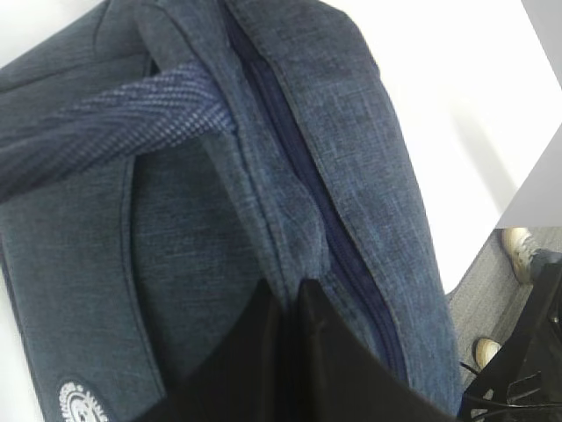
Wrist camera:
At which pixel can you see the zipper, and how far away, in cm? If it isn't there, say "unknown". (290, 141), 13.1 cm
distance camera the point at (141, 269) approx. 14.2 cm
At which pixel can you see the floor, and how far away, in cm? If it isn't there, say "unknown". (519, 290), 155.3 cm
